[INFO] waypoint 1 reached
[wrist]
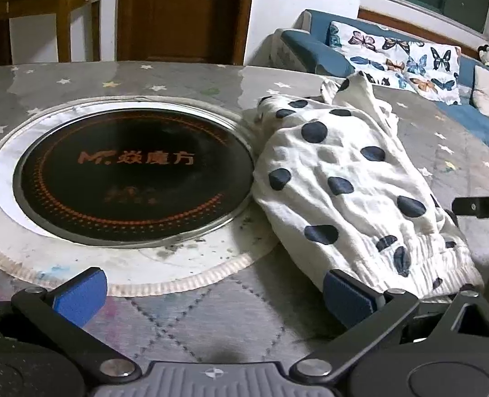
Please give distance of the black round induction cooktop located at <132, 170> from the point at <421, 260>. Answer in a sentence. As the crow flies, the black round induction cooktop located at <132, 170> to the point at <421, 260> is 0.25 m.
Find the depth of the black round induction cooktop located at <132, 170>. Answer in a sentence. The camera is separated from the black round induction cooktop located at <132, 170> by 0.29 m.
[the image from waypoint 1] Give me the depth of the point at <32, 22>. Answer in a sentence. The depth of the point at <32, 22> is 1.71 m.
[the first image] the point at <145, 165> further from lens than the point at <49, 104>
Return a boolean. False
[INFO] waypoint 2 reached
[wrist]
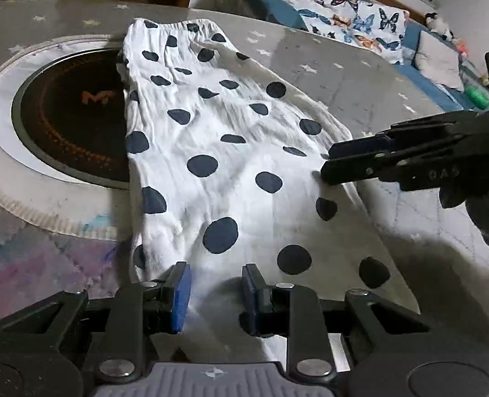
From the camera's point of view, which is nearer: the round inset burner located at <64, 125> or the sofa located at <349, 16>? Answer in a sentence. Of the two, the round inset burner located at <64, 125> and the sofa located at <349, 16>, the one nearest the camera is the round inset burner.
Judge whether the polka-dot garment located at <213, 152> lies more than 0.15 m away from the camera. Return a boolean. True
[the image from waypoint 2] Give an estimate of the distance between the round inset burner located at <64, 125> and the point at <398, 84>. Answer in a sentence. The real-world distance between the round inset burner located at <64, 125> and the point at <398, 84> is approximately 0.61 m.
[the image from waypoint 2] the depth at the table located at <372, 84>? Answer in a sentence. The depth of the table located at <372, 84> is 0.53 m.
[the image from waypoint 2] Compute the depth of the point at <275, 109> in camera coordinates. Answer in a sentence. The point at <275, 109> sits 0.32 m from the camera.
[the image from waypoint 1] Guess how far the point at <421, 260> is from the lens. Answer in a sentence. The point at <421, 260> appears at a camera distance of 0.19 m.
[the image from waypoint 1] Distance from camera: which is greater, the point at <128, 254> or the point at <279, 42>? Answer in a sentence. Comparing the point at <128, 254> with the point at <279, 42>, the object at greater depth is the point at <279, 42>.
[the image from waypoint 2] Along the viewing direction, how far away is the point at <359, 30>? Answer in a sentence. The z-distance from the camera to the point at <359, 30> is 2.10 m.
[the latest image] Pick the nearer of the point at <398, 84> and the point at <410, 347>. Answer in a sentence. When the point at <398, 84> and the point at <410, 347> are compared by distance to the camera, the closer is the point at <410, 347>.
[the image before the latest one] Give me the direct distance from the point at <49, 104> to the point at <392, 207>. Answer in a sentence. Measured in 3D, the distance from the point at <49, 104> to the point at <392, 207> is 0.41 m.
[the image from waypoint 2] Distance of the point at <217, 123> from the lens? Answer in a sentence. Seen from the camera, the point at <217, 123> lies at a depth of 0.28 m.
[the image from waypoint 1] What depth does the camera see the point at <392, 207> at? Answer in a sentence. The camera sees the point at <392, 207> at a depth of 0.21 m.
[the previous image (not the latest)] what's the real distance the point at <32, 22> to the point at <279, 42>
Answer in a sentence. The vector from the point at <32, 22> to the point at <279, 42> has a length of 1.67 m.
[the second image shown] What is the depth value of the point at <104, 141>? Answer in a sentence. The scene depth at the point at <104, 141> is 0.24 m.
